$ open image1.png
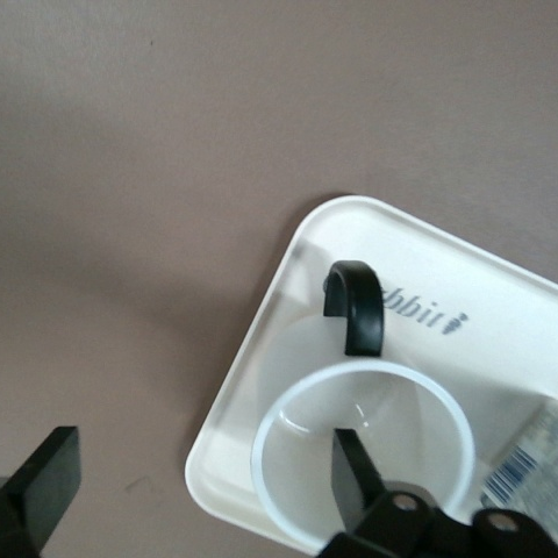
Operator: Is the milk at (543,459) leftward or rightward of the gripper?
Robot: Right
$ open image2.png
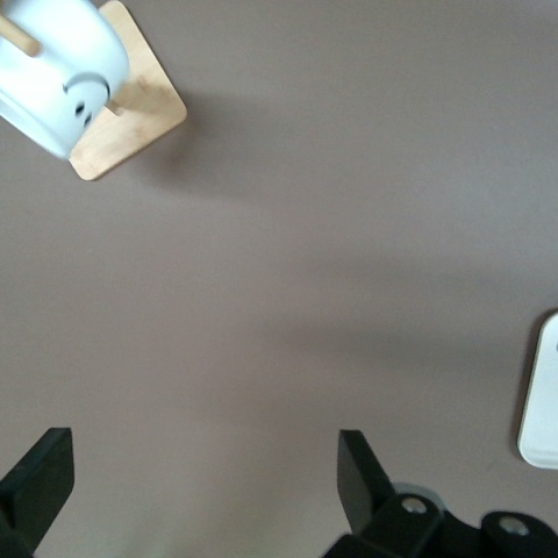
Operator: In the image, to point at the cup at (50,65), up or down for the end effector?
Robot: Up
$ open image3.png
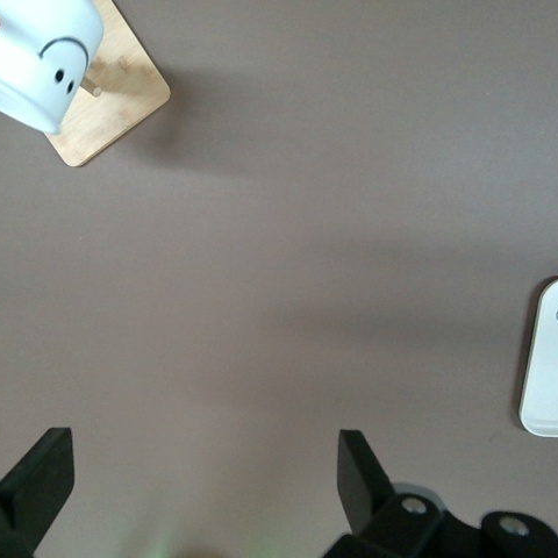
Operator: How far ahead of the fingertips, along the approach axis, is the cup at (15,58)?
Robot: Approx. 12.3cm
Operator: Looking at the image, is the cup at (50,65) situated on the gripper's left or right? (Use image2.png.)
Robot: Left
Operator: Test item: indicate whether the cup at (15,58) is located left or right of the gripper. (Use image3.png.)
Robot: Left
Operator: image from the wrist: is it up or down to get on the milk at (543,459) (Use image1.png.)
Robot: Down
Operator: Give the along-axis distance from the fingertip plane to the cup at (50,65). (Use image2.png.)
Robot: Approx. 13.0cm
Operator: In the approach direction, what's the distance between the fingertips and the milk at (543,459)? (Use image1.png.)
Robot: Approx. 8.5cm
